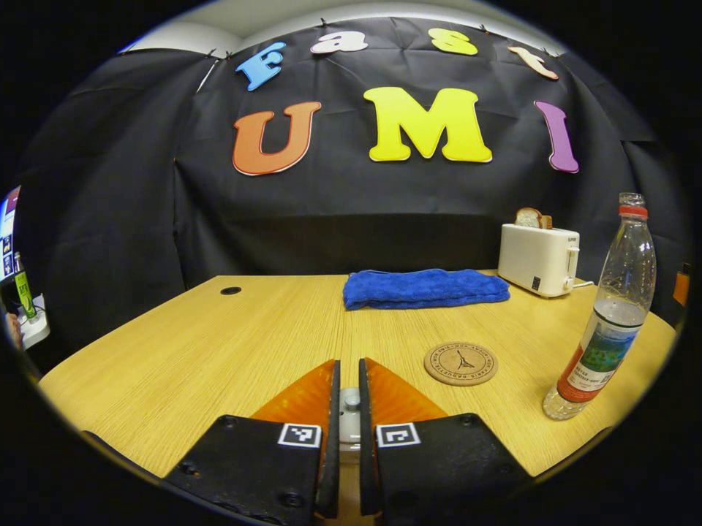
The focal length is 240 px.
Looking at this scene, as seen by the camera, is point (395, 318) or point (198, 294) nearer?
point (395, 318)

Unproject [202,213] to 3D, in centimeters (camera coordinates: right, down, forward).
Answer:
(-47.6, -18.1, 61.9)

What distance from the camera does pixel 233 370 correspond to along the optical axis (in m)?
0.211

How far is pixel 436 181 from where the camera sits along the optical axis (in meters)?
0.511

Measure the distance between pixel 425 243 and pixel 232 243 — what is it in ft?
1.766

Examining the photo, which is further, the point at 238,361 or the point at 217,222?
the point at 217,222

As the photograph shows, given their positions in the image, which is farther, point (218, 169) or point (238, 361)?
point (218, 169)

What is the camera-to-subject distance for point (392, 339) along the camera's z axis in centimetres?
28.8

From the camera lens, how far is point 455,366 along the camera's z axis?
0.210m

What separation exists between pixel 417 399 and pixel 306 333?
239 millimetres

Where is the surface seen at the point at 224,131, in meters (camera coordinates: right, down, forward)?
(-0.426, -0.502, 0.567)

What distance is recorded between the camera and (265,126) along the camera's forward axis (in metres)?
0.559

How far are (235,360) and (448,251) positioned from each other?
1.716 ft

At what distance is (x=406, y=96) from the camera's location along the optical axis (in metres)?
0.474

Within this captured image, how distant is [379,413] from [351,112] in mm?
703

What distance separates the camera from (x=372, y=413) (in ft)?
0.279

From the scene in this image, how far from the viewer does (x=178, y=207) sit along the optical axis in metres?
0.596
